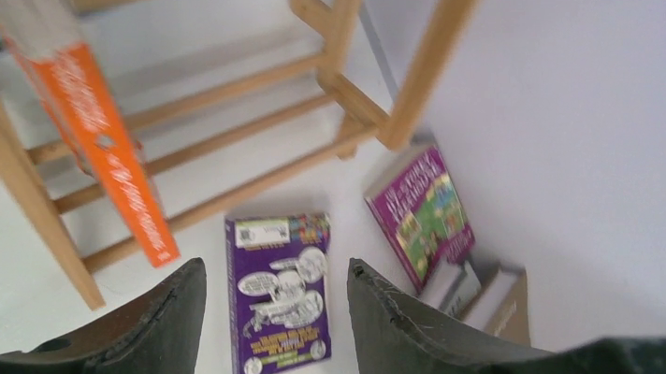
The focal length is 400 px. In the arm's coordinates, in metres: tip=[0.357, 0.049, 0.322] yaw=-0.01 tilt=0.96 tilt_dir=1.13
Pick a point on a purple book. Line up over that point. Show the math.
Purple book: at (277, 260)
Going straight down, the gripper lands at: (161, 236)
Gap right in the image ≈ 0.168 m
Gap up in the image ≈ -0.045 m
Image right, in the arm's axes = (cos(yaw), sin(yaw)) = (cos(-0.01), sin(-0.01)) = (1.000, -0.010)
Image up, in the arm's axes = (-sin(yaw), cos(yaw)) = (0.010, 1.000)
Move = gap right * image right + gap up * image up = 0.168 * (1.000, -0.010) + (-0.045) * (0.010, 1.000) = (0.168, -0.047) m
Target = tip + move = (0.357, 0.049) + (0.168, -0.047) = (0.525, 0.002) m
Length of the move = sqrt(0.168^2 + (-0.047)^2) = 0.174 m
Lined up before the move (within 0.02 m)? 0.174 >= 0.02, so no
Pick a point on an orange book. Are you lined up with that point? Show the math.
Orange book: at (51, 50)
Going straight down, the gripper lands at: (161, 236)
Gap right in the image ≈ -0.070 m
Gap up in the image ≈ 0.084 m
Image right, in the arm's axes = (cos(yaw), sin(yaw)) = (cos(-0.01), sin(-0.01)) = (1.000, -0.010)
Image up, in the arm's axes = (-sin(yaw), cos(yaw)) = (0.010, 1.000)
Move = gap right * image right + gap up * image up = -0.070 * (1.000, -0.010) + 0.084 * (0.010, 1.000) = (-0.069, 0.085) m
Target = tip + move = (0.357, 0.049) + (-0.069, 0.085) = (0.288, 0.134) m
Length of the move = sqrt((-0.069)^2 + 0.085^2) = 0.109 m
Lined up (within 0.02 m)? 0.109 >= 0.02, so no
